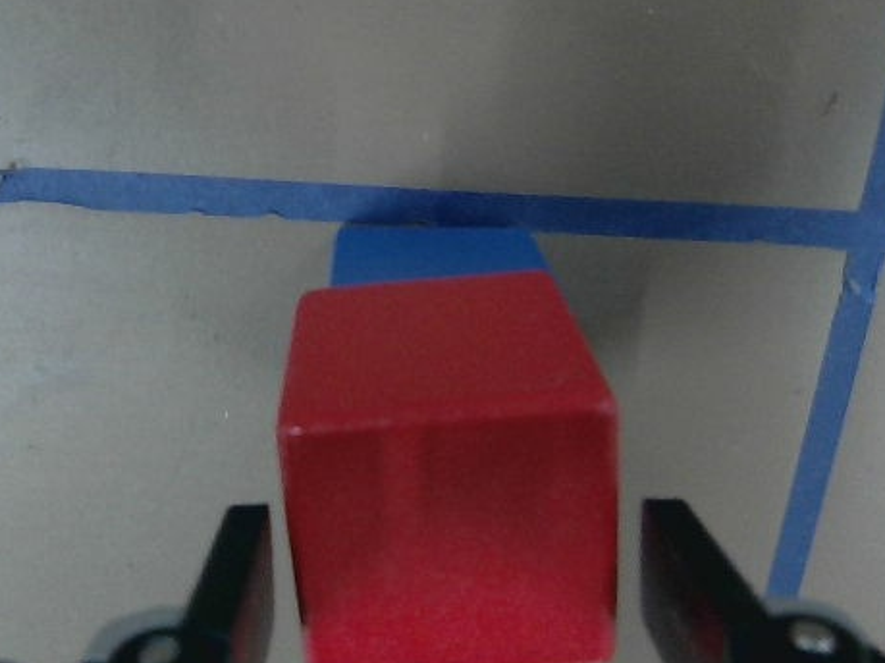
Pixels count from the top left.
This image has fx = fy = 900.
<question>Estimate the sideways and vertical offset of the red block from the gripper's line of sight.</question>
<answer>Left by 0.3 centimetres; up by 3.1 centimetres</answer>
<question>What is the distance between the camera and the red block?</question>
<answer>12.8 centimetres</answer>
